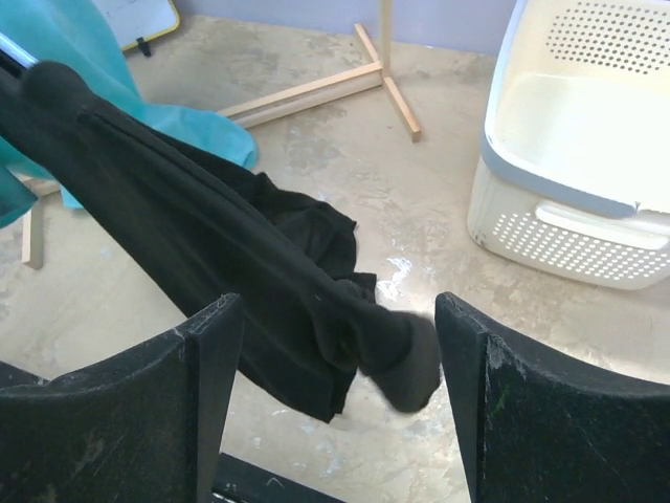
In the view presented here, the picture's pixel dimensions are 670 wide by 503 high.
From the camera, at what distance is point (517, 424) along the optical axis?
8.1 cm

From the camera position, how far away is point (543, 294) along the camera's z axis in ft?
1.66

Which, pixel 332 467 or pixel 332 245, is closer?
pixel 332 467

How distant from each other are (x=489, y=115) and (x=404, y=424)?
1.106 feet

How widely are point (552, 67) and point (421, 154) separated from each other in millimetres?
254

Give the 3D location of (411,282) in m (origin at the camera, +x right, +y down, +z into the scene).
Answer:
(0.090, 0.033, 0.532)

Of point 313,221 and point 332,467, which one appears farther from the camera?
point 313,221

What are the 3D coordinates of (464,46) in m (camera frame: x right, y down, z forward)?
(0.210, -0.361, 0.700)

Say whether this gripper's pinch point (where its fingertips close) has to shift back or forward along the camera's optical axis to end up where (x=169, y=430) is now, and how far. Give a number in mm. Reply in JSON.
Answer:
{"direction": "back", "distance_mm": 64}

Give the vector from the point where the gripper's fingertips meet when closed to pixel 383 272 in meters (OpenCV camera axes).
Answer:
(0.056, 0.005, 0.392)

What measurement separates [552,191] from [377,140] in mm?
326

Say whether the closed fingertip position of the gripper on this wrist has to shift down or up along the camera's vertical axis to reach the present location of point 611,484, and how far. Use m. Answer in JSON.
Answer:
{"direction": "down", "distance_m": 0.016}

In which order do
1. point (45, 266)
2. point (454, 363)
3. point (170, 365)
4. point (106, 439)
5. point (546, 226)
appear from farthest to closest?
point (45, 266)
point (546, 226)
point (454, 363)
point (170, 365)
point (106, 439)

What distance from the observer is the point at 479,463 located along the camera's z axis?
103 millimetres

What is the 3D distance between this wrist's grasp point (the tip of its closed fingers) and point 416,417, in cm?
36.3

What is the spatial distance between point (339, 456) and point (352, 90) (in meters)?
0.54

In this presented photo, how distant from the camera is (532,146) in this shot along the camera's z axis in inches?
23.44

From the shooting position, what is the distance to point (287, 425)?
1.549ft

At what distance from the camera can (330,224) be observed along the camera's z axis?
553mm

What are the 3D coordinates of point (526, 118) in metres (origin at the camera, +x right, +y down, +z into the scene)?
(0.278, -0.208, 0.616)

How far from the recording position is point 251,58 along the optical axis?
0.75 meters

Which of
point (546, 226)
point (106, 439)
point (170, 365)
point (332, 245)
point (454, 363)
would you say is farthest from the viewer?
point (332, 245)

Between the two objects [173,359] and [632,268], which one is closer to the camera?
[173,359]

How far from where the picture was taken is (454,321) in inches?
4.92

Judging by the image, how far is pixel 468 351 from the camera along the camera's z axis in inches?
4.40

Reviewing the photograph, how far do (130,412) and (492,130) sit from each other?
0.38 metres

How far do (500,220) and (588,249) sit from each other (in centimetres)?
9.4
